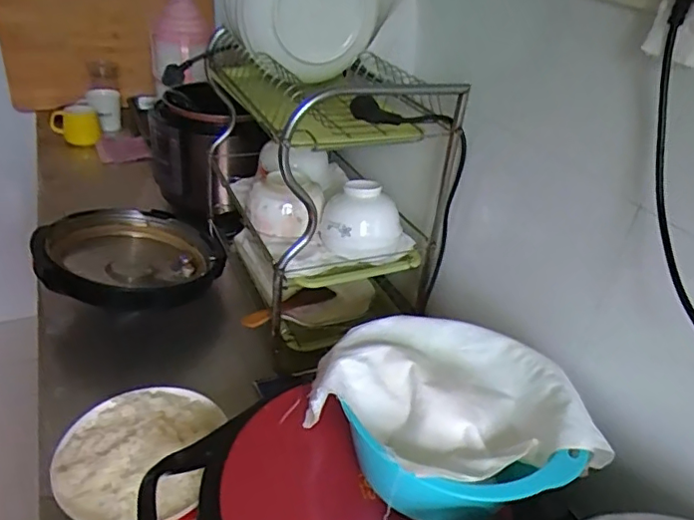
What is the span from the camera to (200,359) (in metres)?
0.922

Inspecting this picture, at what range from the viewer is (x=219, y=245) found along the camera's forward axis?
0.990 meters

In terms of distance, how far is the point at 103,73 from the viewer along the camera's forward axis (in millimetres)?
1479

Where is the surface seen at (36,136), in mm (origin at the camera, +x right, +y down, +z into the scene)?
(-827, -328, 1486)

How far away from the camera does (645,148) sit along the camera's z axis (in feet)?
1.618

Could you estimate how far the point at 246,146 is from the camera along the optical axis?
3.439 feet

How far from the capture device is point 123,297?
83.4 centimetres

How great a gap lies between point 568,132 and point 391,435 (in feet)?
1.798

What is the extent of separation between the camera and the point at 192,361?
925 mm

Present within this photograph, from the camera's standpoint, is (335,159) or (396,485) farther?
(335,159)

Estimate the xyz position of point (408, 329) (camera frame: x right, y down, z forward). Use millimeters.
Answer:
(66, 75, 604)

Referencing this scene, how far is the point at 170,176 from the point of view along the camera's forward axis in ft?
3.618

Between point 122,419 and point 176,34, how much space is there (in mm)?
1046

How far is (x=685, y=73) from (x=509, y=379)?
0.319 m

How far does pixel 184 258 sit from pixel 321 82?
0.385 meters

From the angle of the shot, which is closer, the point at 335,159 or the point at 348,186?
the point at 348,186

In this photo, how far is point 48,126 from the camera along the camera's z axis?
4.981 ft

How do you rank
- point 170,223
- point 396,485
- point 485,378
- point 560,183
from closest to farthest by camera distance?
point 396,485 → point 485,378 → point 560,183 → point 170,223

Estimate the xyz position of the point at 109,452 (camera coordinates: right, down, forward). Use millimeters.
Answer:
(-275, 223, 645)

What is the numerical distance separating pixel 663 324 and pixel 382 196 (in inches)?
15.62

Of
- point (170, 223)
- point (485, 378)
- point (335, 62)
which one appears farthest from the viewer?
point (170, 223)

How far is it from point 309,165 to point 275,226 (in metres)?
0.196

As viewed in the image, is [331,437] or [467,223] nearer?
[331,437]
